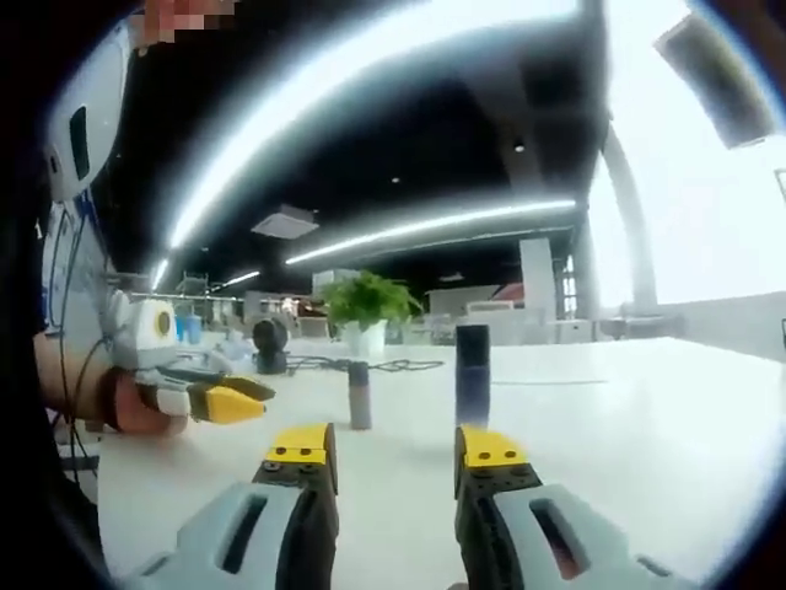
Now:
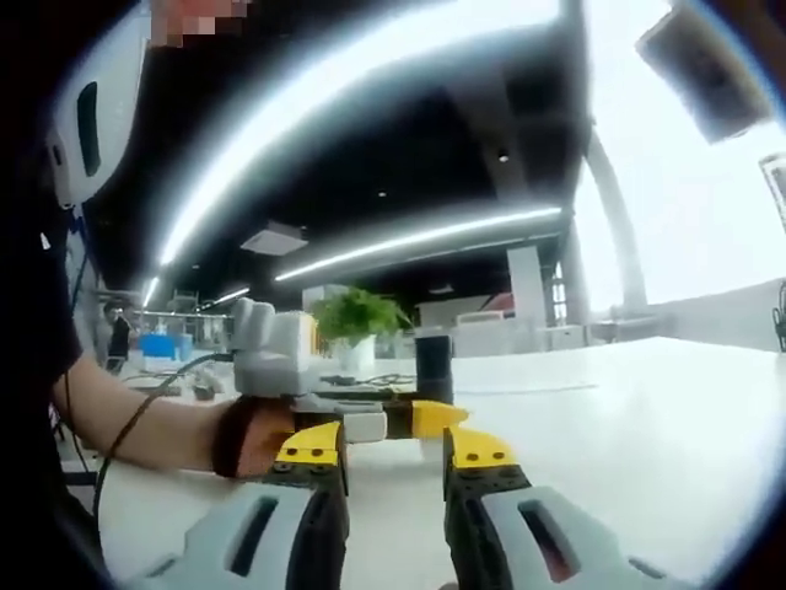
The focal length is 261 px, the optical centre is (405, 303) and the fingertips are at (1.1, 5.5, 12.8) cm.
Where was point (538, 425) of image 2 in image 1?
[546, 418]
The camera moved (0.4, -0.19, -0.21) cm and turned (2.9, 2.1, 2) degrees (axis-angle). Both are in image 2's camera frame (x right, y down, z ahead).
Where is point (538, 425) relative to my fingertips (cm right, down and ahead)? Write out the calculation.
Same point in image 1: (546, 418)
Lens distortion: too large to triangulate
Estimated depth ≈ 25.9 cm
Right of the camera ≈ 16.0 cm
Down from the camera ≈ 14.7 cm
From the fingertips = (right, down, depth) − fingertips = (16.0, 14.7, 25.9) − (1.1, 5.5, 12.8) = (14.9, 9.2, 13.1) cm
Is that point where the fingertips would close? no
